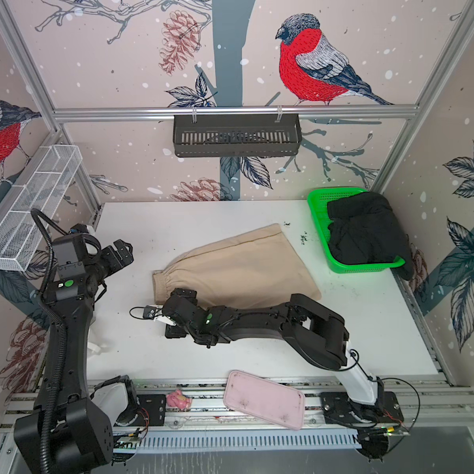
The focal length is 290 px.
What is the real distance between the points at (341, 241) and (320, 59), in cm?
59.2
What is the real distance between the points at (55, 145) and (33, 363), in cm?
67.8
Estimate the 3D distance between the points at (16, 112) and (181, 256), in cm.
65.5
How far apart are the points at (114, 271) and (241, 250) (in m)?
0.494
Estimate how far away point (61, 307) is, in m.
0.501
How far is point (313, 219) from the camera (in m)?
1.066
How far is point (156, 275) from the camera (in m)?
0.963
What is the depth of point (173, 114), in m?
0.927
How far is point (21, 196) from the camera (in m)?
0.763
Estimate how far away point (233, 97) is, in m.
0.942
